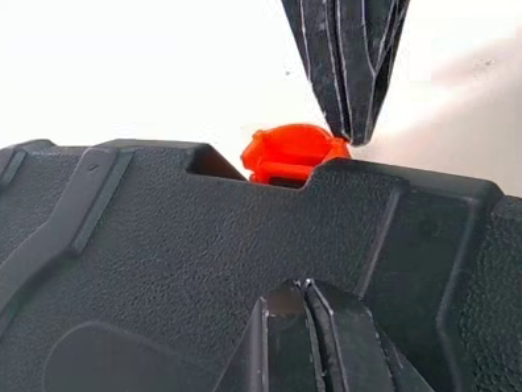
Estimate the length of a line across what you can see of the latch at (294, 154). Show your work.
Physical size ≈ 2.9 cm
Endpoints: (241, 154), (349, 154)
Size in pixels = 349 - 241 = 108 px
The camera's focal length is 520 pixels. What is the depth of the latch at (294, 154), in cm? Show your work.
Depth = focal length · physical size / size in pixels = 520 · 2.9 / 108 = 14.0 cm
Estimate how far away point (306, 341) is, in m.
0.073
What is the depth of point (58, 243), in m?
0.142
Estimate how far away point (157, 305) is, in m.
0.122
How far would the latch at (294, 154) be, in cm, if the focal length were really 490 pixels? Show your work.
Depth = focal length · physical size / size in pixels = 490 · 2.9 / 108 = 13.2 cm
